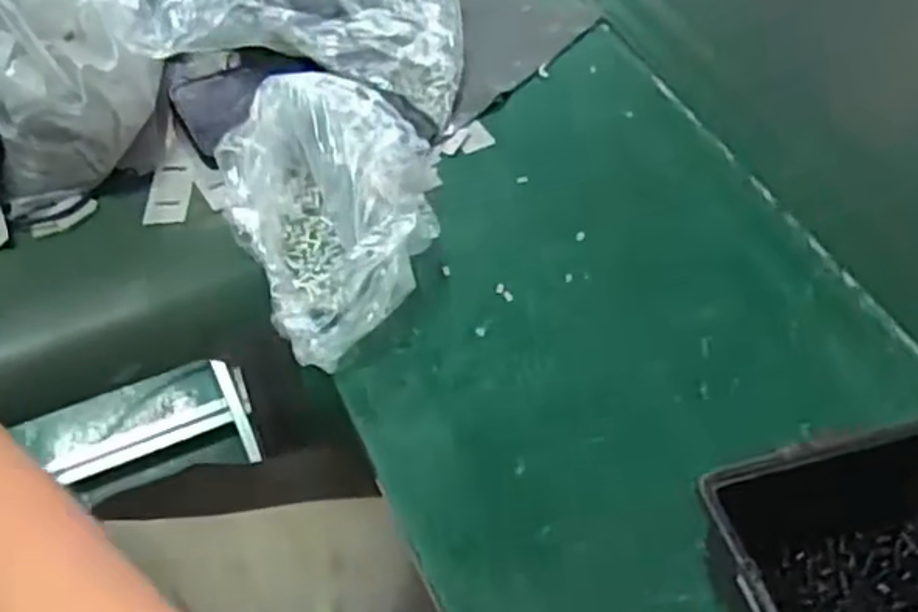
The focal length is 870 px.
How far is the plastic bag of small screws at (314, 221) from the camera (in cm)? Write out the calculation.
Edge pixels: (324, 72), (324, 371)
Real size ≈ 16.4 cm
Size in pixels = 371 - 72 = 299 px
Distance = focal length × real size / size in pixels = 870 × 16.4 / 299 = 47.7 cm
